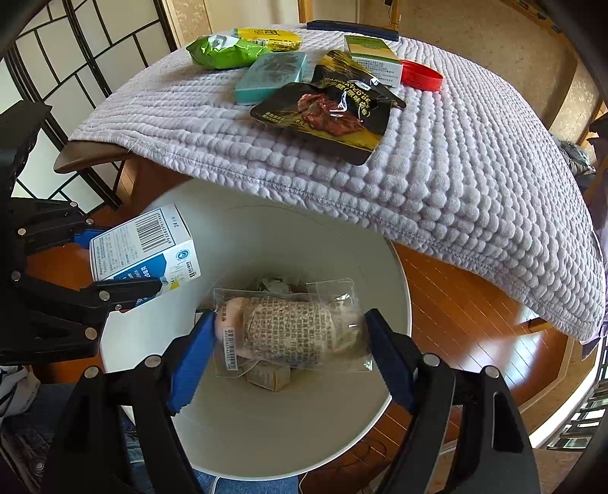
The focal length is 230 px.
Input: Do you have the bin in sight? Reply YES or NO.
Output: YES
Input: Depth check: is the little carton at <269, 376> in front of pixel <277, 353> from the camera's point of view? Reply YES or NO. Write absent for anything that's not in the picture.
Output: NO
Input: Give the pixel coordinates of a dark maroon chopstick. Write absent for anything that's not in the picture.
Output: absent
Input: At which pixel can you see the quilted lilac cloth, and how far away, in centimeters? Write absent for anything that's not in the picture.
Output: <436, 163>, 9.5 centimetres
Input: How far away does pixel <458, 257> sit from the point where this was shot?
Output: Close to 9.8 centimetres.
